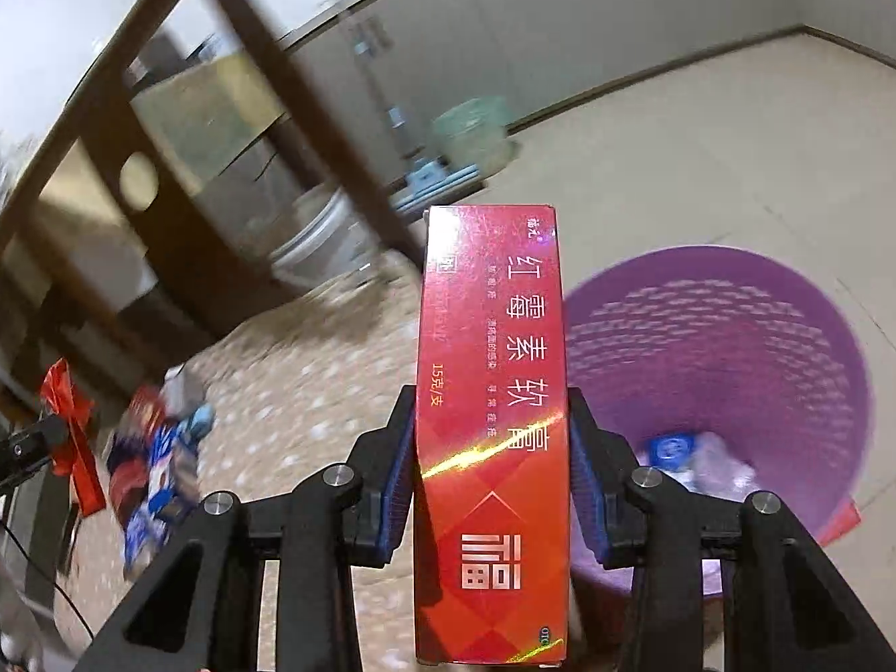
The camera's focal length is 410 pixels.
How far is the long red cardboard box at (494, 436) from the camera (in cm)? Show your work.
Real size ≈ 3.7 cm
Edges: (415, 436), (568, 436)
Apparent size = 568 - 415 = 153 px
Depth = focal length × real size / apparent size = 410 × 3.7 / 153 = 9.9 cm
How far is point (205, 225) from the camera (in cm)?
29.8
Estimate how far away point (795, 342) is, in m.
0.211
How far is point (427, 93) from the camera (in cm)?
134.4
